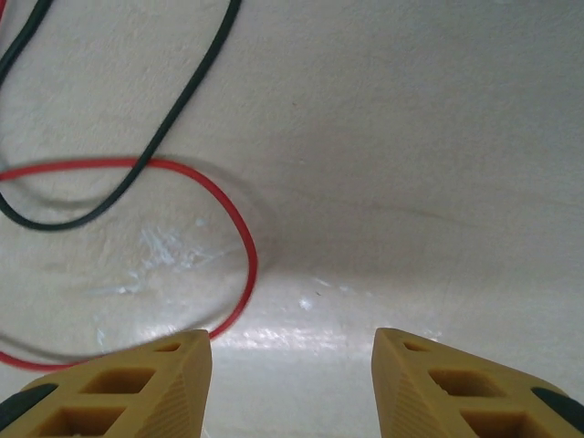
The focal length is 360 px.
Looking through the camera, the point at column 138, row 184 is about 131 mm away.
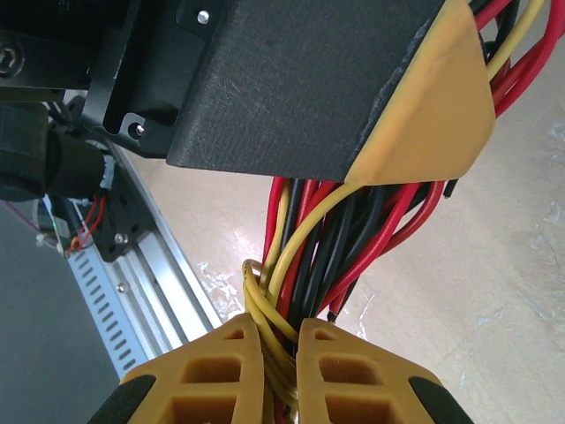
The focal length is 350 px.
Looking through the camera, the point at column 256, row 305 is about 86 mm away.
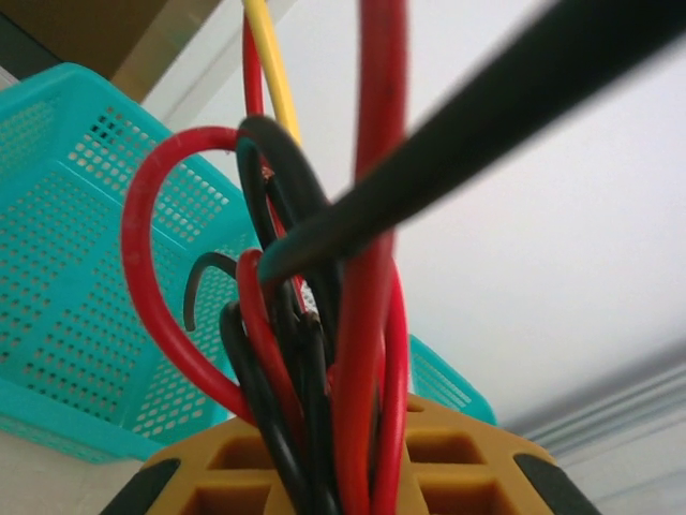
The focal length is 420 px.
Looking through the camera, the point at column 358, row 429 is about 51 mm away.
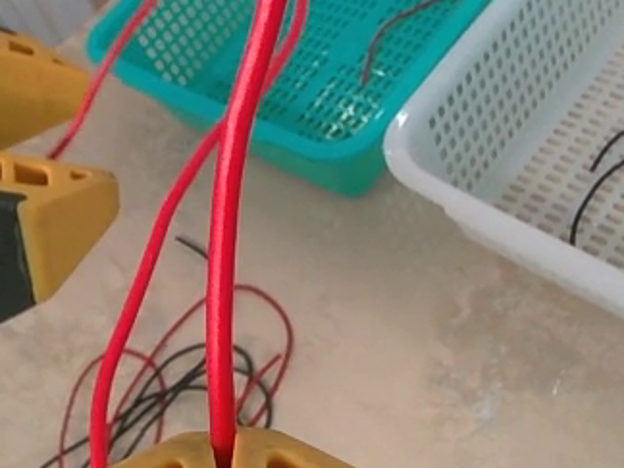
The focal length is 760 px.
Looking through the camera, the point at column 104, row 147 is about 654 mm away.
